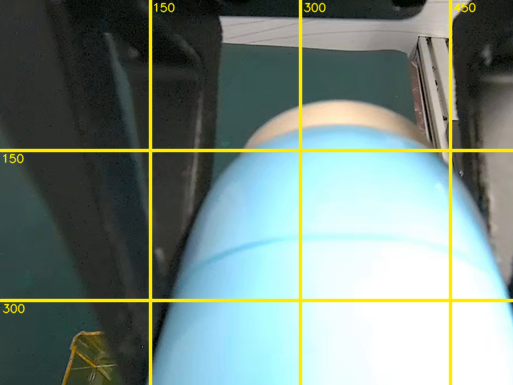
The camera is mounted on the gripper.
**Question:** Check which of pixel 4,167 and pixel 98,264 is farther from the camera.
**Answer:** pixel 4,167

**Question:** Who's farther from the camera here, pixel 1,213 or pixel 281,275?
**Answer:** pixel 1,213

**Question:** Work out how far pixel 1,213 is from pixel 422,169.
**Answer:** approx. 423 mm

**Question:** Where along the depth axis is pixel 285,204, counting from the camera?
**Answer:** approx. 63 mm

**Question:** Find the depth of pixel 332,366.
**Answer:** approx. 48 mm

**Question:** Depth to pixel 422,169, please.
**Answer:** approx. 68 mm

